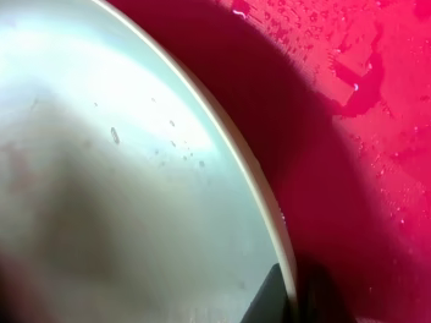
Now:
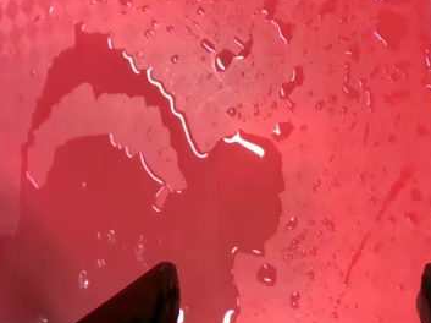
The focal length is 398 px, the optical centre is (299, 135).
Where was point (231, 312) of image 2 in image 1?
out of view
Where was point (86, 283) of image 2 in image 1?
out of view
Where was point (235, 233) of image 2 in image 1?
out of view
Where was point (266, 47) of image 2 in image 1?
[427, 86]
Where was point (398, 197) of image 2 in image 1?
out of view
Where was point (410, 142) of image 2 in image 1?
out of view
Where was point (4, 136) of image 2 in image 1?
out of view
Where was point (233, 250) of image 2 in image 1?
out of view
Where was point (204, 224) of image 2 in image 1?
out of view
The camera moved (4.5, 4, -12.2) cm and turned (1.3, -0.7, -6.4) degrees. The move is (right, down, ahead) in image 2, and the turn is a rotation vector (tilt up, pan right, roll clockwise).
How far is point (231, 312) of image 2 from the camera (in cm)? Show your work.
In image 1: out of view, so can't triangulate
Estimated depth ≈ 22.6 cm
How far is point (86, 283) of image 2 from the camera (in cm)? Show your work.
In image 1: out of view, so can't triangulate
Estimated depth ≈ 27.0 cm
